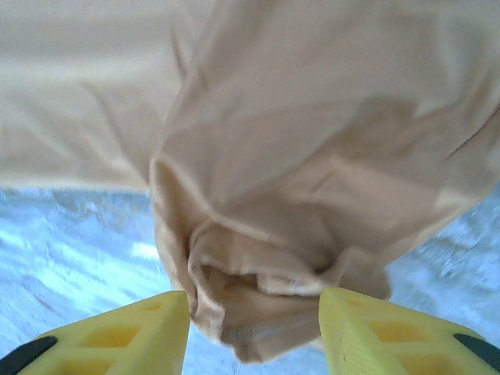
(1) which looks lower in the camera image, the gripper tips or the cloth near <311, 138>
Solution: the gripper tips
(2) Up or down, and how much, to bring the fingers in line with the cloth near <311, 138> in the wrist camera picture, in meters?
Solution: up 0.031
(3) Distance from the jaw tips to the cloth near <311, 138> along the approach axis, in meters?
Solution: 0.073
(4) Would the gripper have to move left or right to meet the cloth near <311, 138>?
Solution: right
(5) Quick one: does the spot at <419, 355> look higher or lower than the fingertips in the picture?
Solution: lower
